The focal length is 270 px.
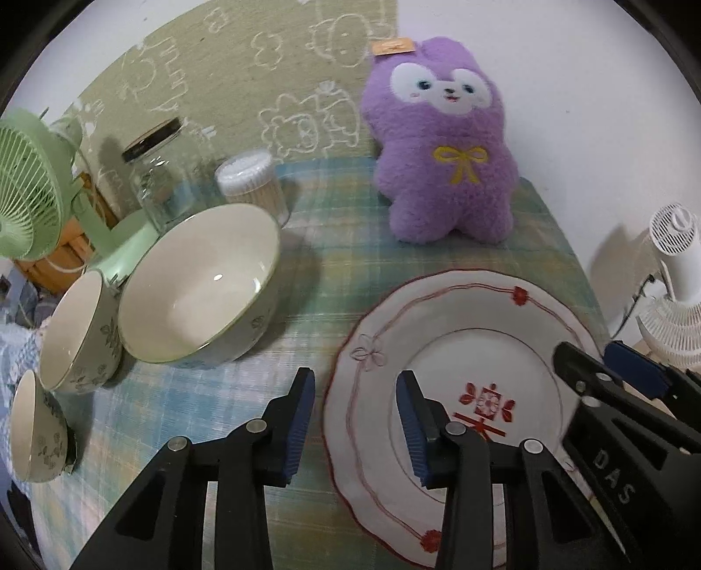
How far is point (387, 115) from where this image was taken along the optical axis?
0.183 meters

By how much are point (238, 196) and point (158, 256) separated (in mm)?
90

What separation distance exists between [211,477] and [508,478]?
0.092 metres

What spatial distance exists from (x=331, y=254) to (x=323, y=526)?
0.204 meters

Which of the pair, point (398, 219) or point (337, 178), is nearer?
point (398, 219)

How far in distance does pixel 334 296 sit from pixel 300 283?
32 millimetres

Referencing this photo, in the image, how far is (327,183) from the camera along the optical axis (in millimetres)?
292

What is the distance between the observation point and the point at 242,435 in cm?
6.9

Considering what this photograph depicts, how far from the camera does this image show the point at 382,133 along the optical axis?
20.0 cm

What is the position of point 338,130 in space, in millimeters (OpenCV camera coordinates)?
(-18, -217, 283)

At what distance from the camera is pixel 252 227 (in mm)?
165

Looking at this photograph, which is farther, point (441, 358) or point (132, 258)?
point (132, 258)

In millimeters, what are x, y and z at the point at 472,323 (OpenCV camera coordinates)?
(78, 12, 165)

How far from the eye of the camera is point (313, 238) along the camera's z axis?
24.3 centimetres

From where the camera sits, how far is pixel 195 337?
17.2 cm

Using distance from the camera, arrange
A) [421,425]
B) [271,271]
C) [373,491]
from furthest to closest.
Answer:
1. [271,271]
2. [373,491]
3. [421,425]

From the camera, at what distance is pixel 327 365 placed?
0.567ft

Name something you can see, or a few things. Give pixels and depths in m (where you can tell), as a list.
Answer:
- purple plush toy (442, 145): 0.170 m
- green fan (31, 189)
- white plate (477, 351): 0.159 m
- cotton swab jar (253, 184): 0.207 m
- glass jar (162, 176)
- large cream bowl (197, 285): 0.184 m
